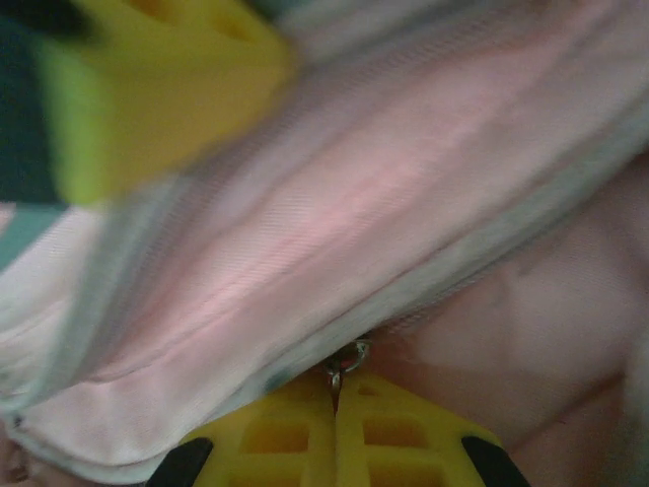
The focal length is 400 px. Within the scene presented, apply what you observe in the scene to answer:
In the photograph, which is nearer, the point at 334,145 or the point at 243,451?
the point at 243,451

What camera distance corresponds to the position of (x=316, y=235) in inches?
3.34

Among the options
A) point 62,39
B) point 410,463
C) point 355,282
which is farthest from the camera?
point 355,282

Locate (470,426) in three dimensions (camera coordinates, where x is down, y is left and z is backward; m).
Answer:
(0.029, -0.024, -0.065)

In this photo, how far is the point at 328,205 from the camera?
0.274ft

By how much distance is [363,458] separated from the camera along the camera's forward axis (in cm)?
5.8

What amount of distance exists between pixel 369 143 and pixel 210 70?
3.9 centimetres

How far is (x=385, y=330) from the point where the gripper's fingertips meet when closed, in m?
0.021

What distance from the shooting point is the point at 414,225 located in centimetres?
8.1

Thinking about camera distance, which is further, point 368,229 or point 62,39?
point 368,229

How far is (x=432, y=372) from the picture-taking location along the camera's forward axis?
0.098 m

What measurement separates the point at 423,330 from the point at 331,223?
38 mm

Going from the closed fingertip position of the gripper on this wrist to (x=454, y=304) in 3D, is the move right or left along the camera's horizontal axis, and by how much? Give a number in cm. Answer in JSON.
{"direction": "right", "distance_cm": 3.0}

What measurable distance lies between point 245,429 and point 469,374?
0.186 feet

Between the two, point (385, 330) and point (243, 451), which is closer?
point (243, 451)

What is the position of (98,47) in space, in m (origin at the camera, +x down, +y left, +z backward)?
(-0.020, 0.022, -0.039)

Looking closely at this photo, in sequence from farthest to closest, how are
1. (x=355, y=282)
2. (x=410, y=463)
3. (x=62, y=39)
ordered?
1. (x=355, y=282)
2. (x=410, y=463)
3. (x=62, y=39)

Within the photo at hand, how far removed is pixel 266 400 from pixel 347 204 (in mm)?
42

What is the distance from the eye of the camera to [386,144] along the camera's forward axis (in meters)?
0.081

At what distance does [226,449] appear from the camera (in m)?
0.061

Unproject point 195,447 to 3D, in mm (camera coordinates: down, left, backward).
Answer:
(31, 20, -61)

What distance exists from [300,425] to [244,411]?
0.011 meters

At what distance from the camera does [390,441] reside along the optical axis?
71 mm

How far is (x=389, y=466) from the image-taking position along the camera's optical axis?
0.058m

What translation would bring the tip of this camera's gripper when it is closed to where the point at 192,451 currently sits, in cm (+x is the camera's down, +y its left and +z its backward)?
(-0.4, 2.2, 3.3)
